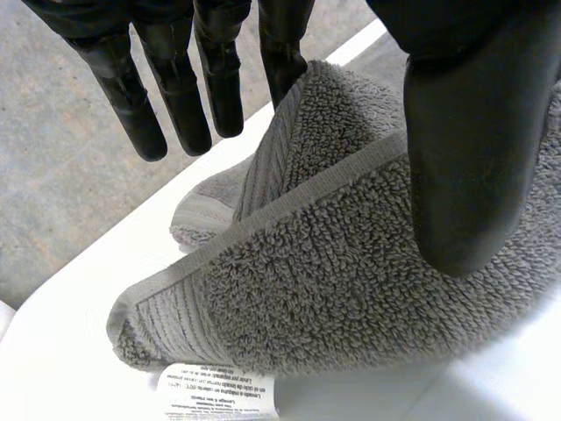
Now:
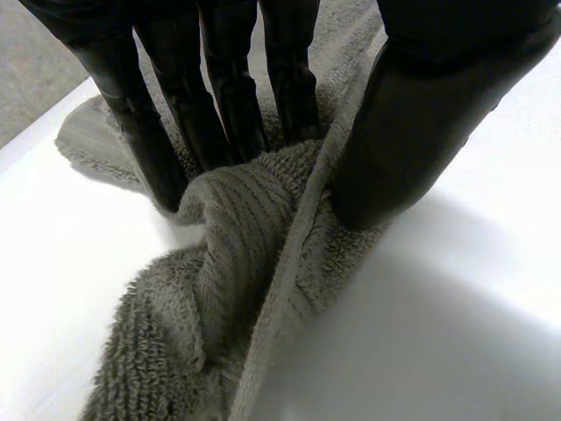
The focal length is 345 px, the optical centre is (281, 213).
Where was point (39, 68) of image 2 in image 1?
[146, 161]
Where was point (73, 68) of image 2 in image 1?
[174, 160]
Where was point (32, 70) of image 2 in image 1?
[140, 163]
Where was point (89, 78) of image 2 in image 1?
[187, 168]
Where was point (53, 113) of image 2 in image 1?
[152, 202]
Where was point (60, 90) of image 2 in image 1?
[160, 180]
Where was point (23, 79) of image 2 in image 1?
[131, 171]
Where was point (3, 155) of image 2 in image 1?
[104, 241]
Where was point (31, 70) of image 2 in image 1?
[139, 163]
